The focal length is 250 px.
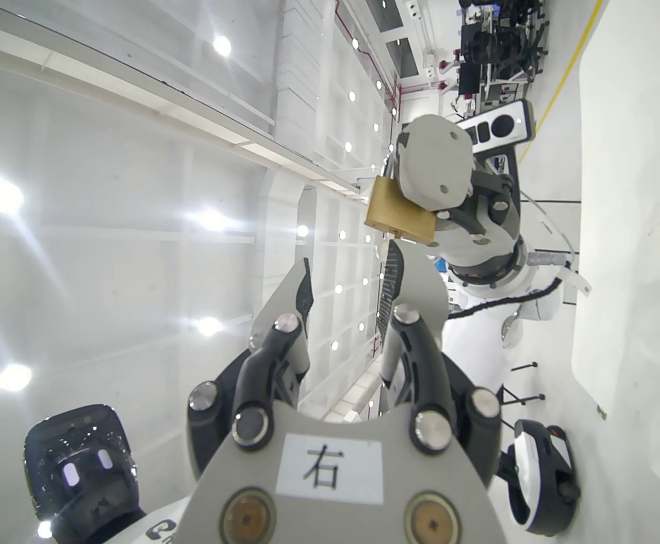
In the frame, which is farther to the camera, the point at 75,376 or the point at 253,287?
the point at 253,287

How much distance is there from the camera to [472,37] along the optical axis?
11.092ft

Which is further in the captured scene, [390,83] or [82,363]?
[390,83]

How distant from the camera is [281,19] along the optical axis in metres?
3.82

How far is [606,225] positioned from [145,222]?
3569mm

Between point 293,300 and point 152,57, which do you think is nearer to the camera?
point 293,300

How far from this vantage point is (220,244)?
3476 millimetres

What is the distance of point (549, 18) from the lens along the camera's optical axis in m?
2.63

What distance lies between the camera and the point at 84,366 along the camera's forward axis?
97.20 inches

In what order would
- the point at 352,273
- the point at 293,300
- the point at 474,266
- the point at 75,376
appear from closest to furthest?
the point at 293,300 < the point at 474,266 < the point at 75,376 < the point at 352,273

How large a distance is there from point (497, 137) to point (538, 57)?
459.6cm

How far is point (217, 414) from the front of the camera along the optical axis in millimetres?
64

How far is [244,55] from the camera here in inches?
132.91

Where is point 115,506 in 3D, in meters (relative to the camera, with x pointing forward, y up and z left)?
(0.344, -0.409, 0.367)

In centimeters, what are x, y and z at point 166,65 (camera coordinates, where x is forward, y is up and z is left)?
(259.9, 222.8, 193.5)

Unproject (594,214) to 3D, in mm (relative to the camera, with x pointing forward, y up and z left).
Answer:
(388, 76, -430)

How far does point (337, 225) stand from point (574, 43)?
13.940 ft

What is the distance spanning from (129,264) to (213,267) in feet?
3.18

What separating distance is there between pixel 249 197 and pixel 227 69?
68.32 inches

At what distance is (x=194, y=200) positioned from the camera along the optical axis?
313.3 centimetres

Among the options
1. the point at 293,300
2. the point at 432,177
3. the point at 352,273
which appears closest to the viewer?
the point at 293,300

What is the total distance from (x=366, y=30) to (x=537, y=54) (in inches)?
156.33

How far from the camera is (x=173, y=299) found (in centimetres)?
313.3
